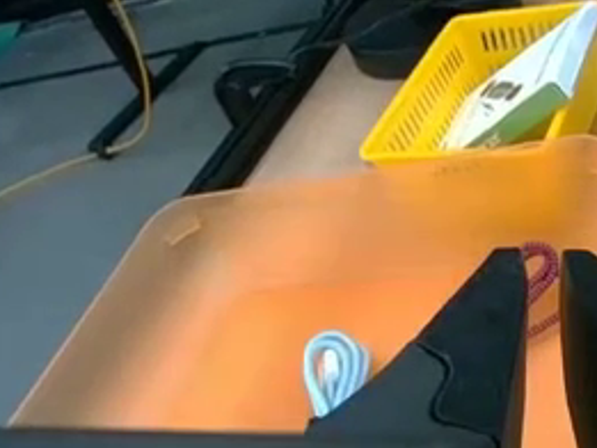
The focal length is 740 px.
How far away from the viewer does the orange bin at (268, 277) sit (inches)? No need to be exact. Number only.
17
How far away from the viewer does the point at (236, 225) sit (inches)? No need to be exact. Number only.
17
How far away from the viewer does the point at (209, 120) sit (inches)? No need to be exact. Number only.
112
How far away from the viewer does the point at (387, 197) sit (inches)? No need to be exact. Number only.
15
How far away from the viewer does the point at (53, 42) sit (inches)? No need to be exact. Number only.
177
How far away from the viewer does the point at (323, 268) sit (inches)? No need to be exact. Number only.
17
